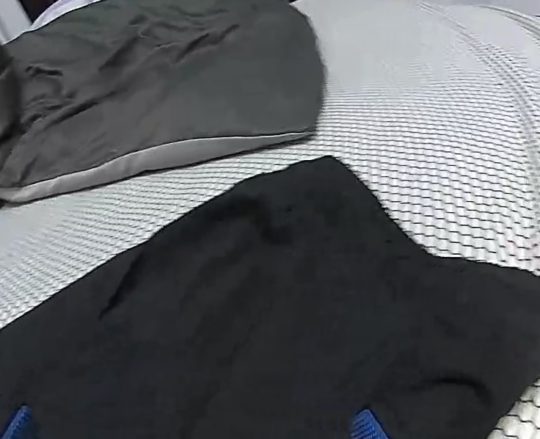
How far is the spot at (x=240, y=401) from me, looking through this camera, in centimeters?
around 19.7 cm

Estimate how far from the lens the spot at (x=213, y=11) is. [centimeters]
around 79.6 cm

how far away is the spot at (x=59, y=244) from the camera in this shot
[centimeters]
around 47.2 cm

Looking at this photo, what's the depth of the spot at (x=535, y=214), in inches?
around 10.8 in

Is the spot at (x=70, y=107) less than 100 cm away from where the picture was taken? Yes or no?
yes

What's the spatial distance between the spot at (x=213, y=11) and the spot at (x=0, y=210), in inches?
around 20.9 in

